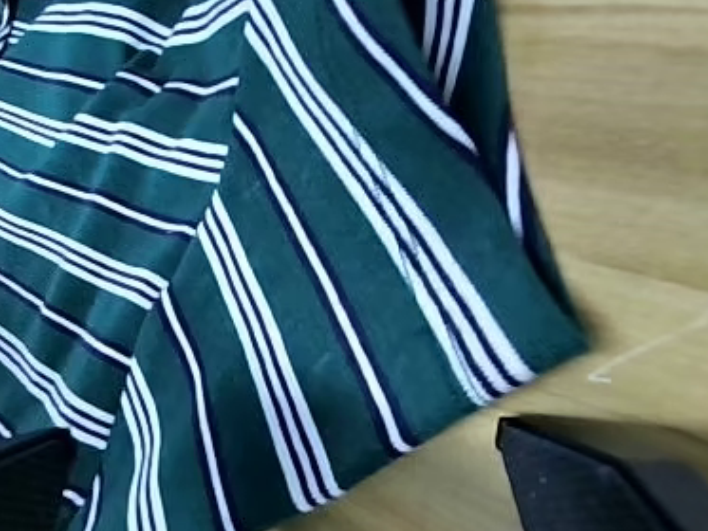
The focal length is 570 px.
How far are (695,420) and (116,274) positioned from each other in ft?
0.468

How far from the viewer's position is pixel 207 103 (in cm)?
16.2

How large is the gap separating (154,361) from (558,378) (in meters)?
0.093

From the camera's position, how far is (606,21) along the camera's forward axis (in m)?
0.112

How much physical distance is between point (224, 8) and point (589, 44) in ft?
0.319

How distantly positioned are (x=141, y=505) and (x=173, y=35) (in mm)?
135

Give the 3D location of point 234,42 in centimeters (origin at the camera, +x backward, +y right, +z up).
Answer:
(-16.1, -3.1, 5.7)

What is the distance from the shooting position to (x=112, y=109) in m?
0.185

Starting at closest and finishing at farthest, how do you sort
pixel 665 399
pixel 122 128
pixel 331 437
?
1. pixel 665 399
2. pixel 331 437
3. pixel 122 128

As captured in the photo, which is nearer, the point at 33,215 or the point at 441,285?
the point at 441,285

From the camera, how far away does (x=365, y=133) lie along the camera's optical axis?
123 millimetres

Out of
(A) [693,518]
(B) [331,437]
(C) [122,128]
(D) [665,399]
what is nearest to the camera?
(A) [693,518]

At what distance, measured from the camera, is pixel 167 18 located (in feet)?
0.606

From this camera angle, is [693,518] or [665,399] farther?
[665,399]

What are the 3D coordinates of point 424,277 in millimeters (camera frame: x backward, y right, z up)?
(-110, 13, -3)

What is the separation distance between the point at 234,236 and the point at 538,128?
6.7 cm

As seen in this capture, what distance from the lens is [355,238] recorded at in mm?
119

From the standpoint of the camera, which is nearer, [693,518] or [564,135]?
[693,518]

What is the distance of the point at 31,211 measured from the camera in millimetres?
198

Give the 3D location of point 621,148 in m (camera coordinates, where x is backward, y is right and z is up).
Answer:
(-0.103, 0.043, 0.018)

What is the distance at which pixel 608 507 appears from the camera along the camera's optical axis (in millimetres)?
65

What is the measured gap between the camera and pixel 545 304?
99mm

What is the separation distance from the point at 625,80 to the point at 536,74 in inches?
0.61
